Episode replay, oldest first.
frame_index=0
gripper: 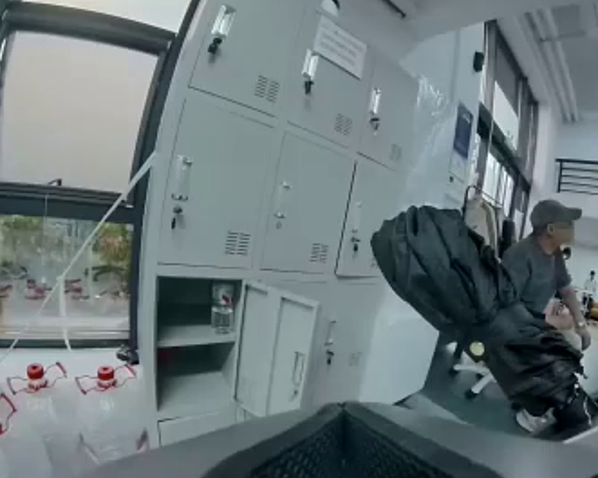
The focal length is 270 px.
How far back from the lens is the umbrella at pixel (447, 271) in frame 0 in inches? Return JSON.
{"result_in": 7.7}
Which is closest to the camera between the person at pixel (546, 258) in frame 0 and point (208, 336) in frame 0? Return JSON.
{"result": "point (208, 336) in frame 0"}
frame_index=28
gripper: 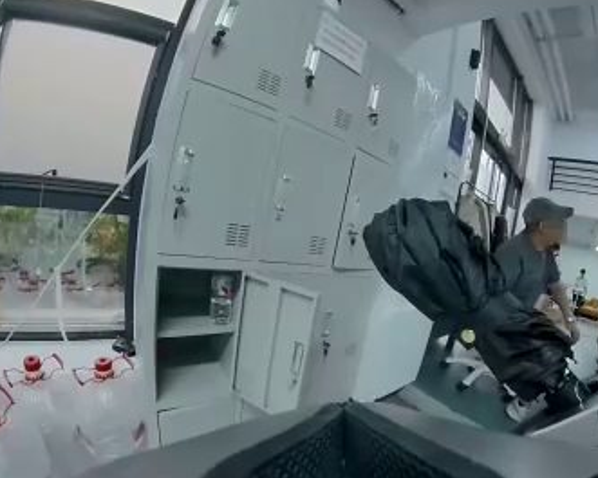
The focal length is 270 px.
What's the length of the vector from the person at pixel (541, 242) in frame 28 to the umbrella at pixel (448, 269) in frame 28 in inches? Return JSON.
{"result_in": 64.1}
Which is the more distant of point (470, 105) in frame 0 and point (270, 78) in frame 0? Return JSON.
{"result": "point (470, 105) in frame 0"}
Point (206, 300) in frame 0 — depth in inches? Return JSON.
{"result_in": 44.4}
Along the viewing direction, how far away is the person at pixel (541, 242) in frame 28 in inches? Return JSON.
{"result_in": 48.2}
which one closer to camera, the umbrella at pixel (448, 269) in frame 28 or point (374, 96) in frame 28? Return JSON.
{"result": "umbrella at pixel (448, 269) in frame 28"}
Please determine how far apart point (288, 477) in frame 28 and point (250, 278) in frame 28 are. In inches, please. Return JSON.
{"result_in": 30.9}
